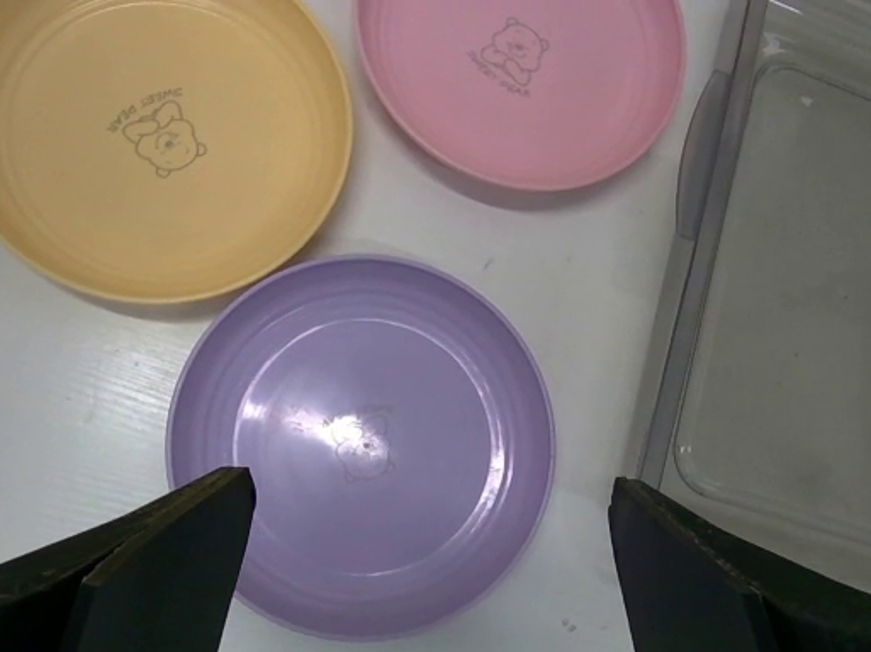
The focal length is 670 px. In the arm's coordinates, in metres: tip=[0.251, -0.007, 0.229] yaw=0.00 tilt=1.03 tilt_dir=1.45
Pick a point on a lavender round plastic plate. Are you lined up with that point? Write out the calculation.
Lavender round plastic plate: pixel (379, 399)
Spot straight below the gripper: (363, 497)
Error right in the image ≈ 0.007 m
Error up in the image ≈ 0.053 m
Image right, in the arm's axes = (cos(yaw), sin(yaw)) = (cos(0.00), sin(0.00)) = (1.000, 0.000)
Image up, in the arm's axes = (-sin(yaw), cos(yaw)) = (0.000, 1.000)
Move = error right · image right + error up · image up = 0.007 · (1.000, 0.000) + 0.053 · (0.000, 1.000) = (0.007, 0.053) m
Target = tip + move = (0.251, -0.007) + (0.007, 0.053) = (0.258, 0.046) m
Distance to move = √(0.007² + 0.053²) = 0.053 m
Lined up (within 0.02 m)? 0.053 ≥ 0.02, so no
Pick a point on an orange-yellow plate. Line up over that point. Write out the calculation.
Orange-yellow plate: pixel (153, 148)
Spot straight below the gripper: (363, 497)
Error right in the image ≈ -0.118 m
Error up in the image ≈ 0.186 m
Image right, in the arm's axes = (cos(yaw), sin(yaw)) = (cos(0.00), sin(0.00)) = (1.000, 0.000)
Image up, in the arm's axes = (-sin(yaw), cos(yaw)) = (0.000, 1.000)
Move = error right · image right + error up · image up = -0.118 · (1.000, 0.000) + 0.186 · (0.000, 1.000) = (-0.118, 0.186) m
Target = tip + move = (0.251, -0.007) + (-0.118, 0.186) = (0.133, 0.179) m
Distance to move = √((-0.118)² + 0.186²) = 0.220 m
Already lined up (within 0.02 m)? 0.220 ≥ 0.02, so no
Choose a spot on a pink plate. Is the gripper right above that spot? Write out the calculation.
Pink plate: pixel (533, 94)
Spot straight below the gripper: (363, 497)
Error right in the image ≈ 0.096 m
Error up in the image ≈ 0.242 m
Image right, in the arm's axes = (cos(yaw), sin(yaw)) = (cos(0.00), sin(0.00)) = (1.000, 0.000)
Image up, in the arm's axes = (-sin(yaw), cos(yaw)) = (0.000, 1.000)
Move = error right · image right + error up · image up = 0.096 · (1.000, 0.000) + 0.242 · (0.000, 1.000) = (0.096, 0.242) m
Target = tip + move = (0.251, -0.007) + (0.096, 0.242) = (0.347, 0.235) m
Distance to move = √(0.096² + 0.242²) = 0.260 m
Lined up (within 0.02 m)? 0.260 ≥ 0.02, so no
